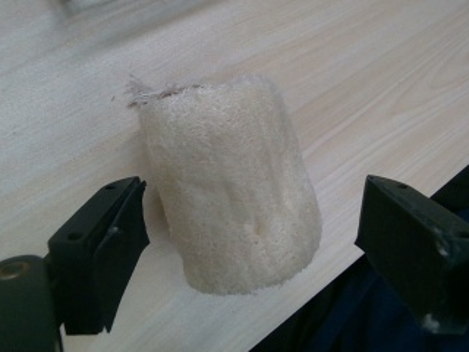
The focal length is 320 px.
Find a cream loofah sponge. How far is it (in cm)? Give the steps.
Position in the image: (238, 191)
Edge pixels: (204, 85), (264, 286)
Apparent size = √((264 − 204)² + (286 − 85)²) = 210 px
Physical size ≈ 7.5 cm
Distance = focal length × physical size ÷ apparent size = 320 × 7.5 ÷ 210 = 11.4 cm
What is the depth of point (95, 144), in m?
0.151
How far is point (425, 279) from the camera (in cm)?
6.9
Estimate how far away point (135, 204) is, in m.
0.093
